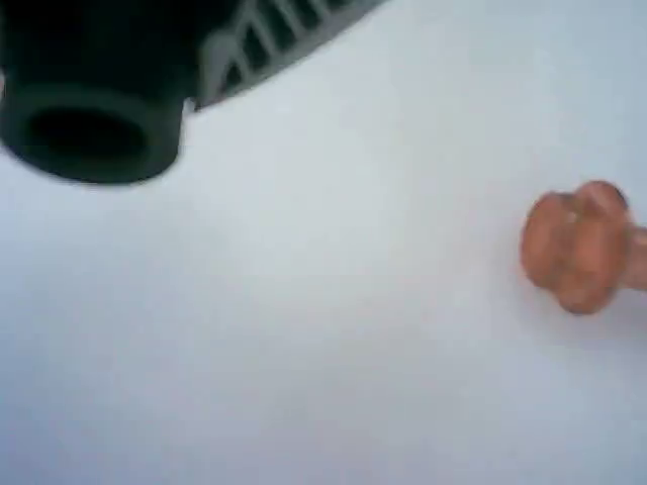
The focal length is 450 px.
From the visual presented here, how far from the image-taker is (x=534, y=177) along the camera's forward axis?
17.3 cm

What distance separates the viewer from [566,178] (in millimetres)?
173

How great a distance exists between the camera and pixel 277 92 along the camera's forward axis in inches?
6.52

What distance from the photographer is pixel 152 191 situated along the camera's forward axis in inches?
6.89

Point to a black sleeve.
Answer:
[89, 125]

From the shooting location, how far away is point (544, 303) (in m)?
0.19
